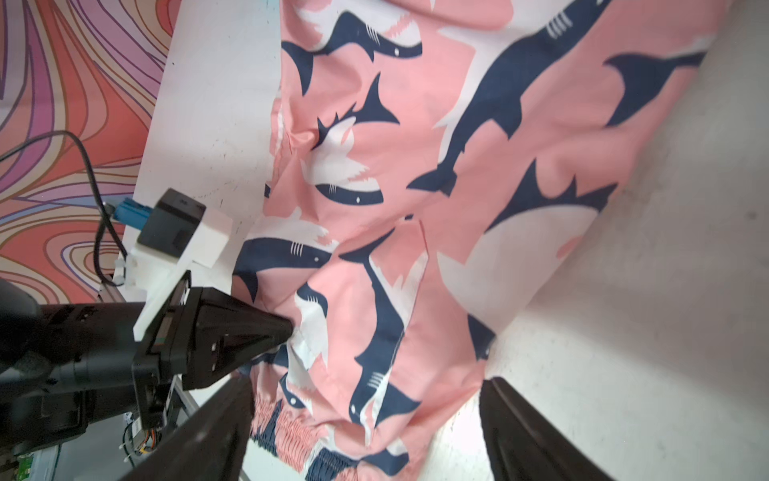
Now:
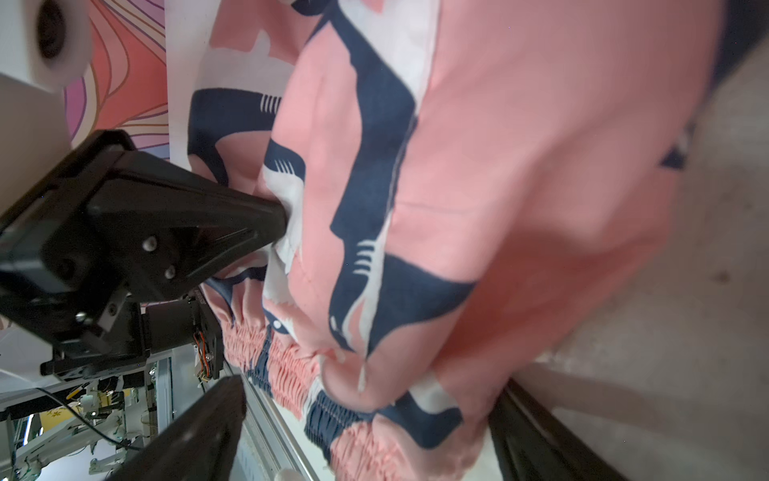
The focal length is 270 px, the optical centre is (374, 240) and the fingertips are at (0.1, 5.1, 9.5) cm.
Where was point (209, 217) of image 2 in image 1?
[252, 329]
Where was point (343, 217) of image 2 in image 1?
[361, 359]
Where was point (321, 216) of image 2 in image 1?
[348, 350]
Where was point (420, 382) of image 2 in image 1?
[393, 441]
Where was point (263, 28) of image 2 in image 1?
[298, 205]
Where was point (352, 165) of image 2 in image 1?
[372, 336]
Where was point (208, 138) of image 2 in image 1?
[252, 270]
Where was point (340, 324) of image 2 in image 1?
[359, 410]
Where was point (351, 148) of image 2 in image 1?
[371, 326]
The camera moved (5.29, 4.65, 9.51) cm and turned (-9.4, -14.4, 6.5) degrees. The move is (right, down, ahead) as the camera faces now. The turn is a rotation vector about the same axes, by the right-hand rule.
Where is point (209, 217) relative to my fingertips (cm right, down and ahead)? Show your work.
Match in image 1: (252, 329)
Lens distortion: small
Corrected for the turn = (252, 329) rotated by (9.4, 14.4, -6.5) degrees = (337, 286)
Shift in x = 337 - 209 = 128 px
Pixels from centre = 337 - 374 = -37 px
Depth = (focal length * move right - pixels from centre * move ahead) / shift = (270 * 5.29 - (-37) * 9.51) / 128 = (1428.3 - (-351.87)) / 128 = 1780.17 / 128 = 13.9 cm
Right of the camera = (x - centre x) * depth / focal length = (209 - 374) * 13.9 / 270 = -8.5 cm
Down from the camera = (y - centre y) * depth / focal length = (217 - 240) * 13.9 / 270 = -1.2 cm
From the fingertips = (right, down, depth) - fingertips = (-8.5, -1.2, 13.9) - (0.1, 5.1, 9.5) = (-8.6, -6.3, 4.4) cm
Between the fingers? no
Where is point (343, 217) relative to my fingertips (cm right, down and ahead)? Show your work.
Match in image 1: (361, 359)
Lens distortion: small
Corrected for the turn = (361, 359) rotated by (9.4, 14.4, -6.5) degrees = (439, 308)
Shift in x = 439 - 343 = 96 px
Pixels from centre = 439 - 374 = 65 px
Depth = (focal length * move right - pixels from centre * move ahead) / shift = (270 * 5.29 - 65 * 9.51) / 96 = (1428.3 - 618.15) / 96 = 810.15 / 96 = 8.4 cm
Right of the camera = (x - centre x) * depth / focal length = (343 - 374) * 8.4 / 270 = -1.0 cm
Down from the camera = (y - centre y) * depth / focal length = (217 - 240) * 8.4 / 270 = -0.7 cm
From the fingertips = (right, down, depth) - fingertips = (-1.0, -0.7, 8.4) - (0.1, 5.1, 9.5) = (-1.1, -5.8, -1.1) cm
Between the fingers? no
